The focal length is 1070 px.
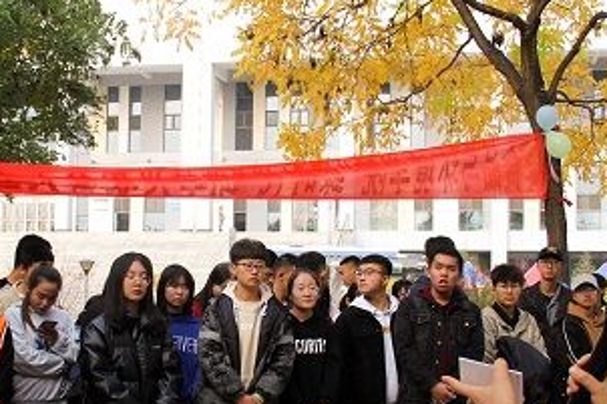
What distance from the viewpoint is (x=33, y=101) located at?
1458 cm

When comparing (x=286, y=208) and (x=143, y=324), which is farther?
(x=286, y=208)

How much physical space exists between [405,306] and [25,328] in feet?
8.21

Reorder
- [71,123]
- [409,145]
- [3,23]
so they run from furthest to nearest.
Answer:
[409,145]
[71,123]
[3,23]

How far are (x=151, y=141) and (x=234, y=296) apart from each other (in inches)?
2125

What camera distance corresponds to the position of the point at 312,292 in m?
6.99

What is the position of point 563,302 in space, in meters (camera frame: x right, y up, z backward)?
(2.13, -0.84, -9.02)

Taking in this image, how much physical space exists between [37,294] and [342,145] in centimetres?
3595

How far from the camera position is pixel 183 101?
182 ft

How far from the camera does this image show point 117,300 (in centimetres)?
633

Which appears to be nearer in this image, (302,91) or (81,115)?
(302,91)

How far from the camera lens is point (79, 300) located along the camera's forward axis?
34.5 metres

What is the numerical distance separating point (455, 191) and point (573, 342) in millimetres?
1400

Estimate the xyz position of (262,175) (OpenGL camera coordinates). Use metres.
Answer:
(-0.34, 0.21, -8.68)

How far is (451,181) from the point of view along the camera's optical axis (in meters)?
8.22

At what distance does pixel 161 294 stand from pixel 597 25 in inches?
255

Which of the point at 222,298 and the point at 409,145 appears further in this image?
the point at 409,145

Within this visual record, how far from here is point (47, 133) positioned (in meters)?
15.0

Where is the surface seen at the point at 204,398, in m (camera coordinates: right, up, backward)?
(-0.61, -1.22, -6.51)

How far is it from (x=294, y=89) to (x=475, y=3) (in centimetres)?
208

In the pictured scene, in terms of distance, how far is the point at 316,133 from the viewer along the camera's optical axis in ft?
37.3

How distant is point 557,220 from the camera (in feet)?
32.8

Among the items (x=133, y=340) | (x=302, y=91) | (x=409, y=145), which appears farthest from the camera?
(x=409, y=145)
